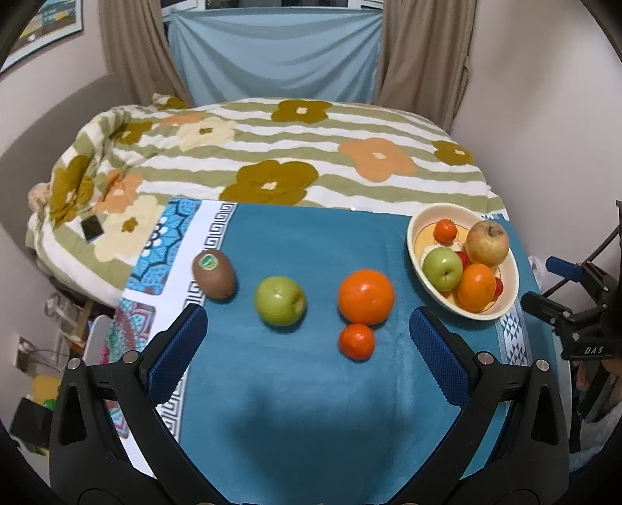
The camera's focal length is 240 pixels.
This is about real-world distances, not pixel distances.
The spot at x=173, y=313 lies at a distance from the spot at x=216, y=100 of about 153.9 centimetres.
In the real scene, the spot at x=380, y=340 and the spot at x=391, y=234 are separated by 16.2 centimetres, point to point.
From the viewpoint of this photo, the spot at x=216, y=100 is 131.8 centimetres away.
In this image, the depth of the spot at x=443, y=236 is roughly 31.5 centimetres.
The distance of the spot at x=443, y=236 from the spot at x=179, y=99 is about 166.1 centimetres.
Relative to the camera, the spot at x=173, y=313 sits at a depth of 24.8 centimetres.
